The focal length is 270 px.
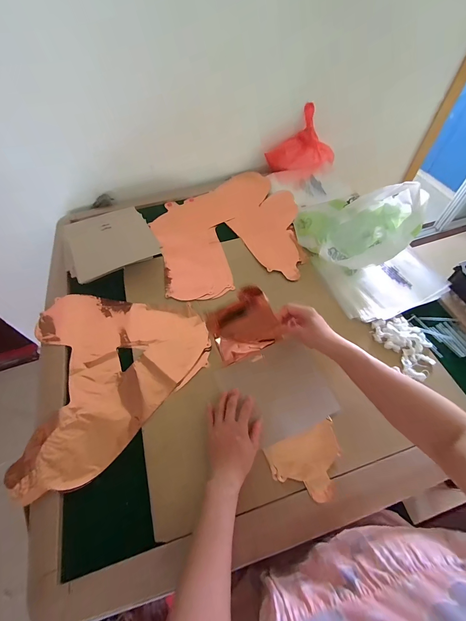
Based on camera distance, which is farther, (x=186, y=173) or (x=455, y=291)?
(x=186, y=173)

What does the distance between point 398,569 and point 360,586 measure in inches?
1.75

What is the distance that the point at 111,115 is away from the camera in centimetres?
74.9

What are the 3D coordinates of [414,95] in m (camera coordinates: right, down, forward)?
(0.703, -0.832, 1.054)

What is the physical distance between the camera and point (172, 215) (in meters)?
0.862

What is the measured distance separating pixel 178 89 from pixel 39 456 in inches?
35.82

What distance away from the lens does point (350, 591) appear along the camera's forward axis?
0.289 meters

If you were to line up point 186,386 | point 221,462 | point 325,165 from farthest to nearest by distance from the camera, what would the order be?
point 325,165
point 186,386
point 221,462

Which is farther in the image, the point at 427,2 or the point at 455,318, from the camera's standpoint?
the point at 427,2

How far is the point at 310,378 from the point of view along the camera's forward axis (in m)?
0.532

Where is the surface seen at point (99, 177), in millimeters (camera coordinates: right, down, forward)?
(-406, -405, 830)

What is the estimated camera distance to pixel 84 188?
33.39 inches

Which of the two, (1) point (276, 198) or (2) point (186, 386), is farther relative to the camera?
(1) point (276, 198)

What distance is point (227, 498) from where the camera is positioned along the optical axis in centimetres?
41.8

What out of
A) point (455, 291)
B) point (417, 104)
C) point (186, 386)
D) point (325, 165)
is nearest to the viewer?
point (186, 386)

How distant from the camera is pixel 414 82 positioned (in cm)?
102.9

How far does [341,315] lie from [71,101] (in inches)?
34.76

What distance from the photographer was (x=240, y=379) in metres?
0.546

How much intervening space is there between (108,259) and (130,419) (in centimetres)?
38.7

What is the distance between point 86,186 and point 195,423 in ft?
2.570

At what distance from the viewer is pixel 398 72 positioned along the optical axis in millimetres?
1039

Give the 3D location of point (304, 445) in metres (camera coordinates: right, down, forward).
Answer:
(0.129, 0.243, 0.490)

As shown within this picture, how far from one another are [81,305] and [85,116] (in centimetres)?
52.3
